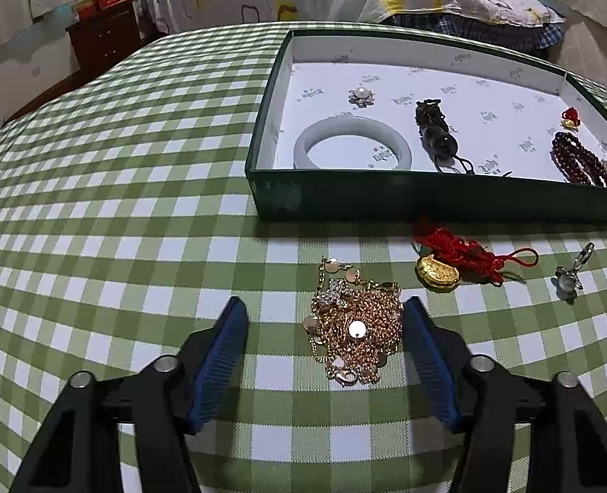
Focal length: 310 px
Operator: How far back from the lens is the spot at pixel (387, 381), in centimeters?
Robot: around 11.1 centimeters
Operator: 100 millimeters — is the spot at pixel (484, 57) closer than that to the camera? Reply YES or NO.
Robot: NO
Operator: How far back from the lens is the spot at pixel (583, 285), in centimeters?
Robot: around 12.3 centimeters
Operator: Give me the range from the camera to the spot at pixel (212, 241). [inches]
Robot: around 6.0 inches
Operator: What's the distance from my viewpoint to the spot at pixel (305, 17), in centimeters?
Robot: around 52.9 centimeters
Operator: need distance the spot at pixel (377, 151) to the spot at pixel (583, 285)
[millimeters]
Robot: around 155 millimeters
